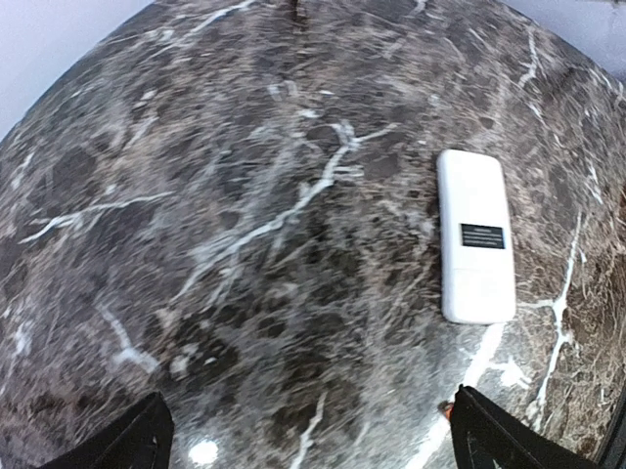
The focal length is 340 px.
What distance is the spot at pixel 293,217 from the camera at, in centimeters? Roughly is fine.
24

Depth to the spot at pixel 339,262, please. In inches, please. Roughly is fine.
9

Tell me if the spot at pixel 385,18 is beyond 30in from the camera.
No

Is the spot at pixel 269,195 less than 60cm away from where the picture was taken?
Yes

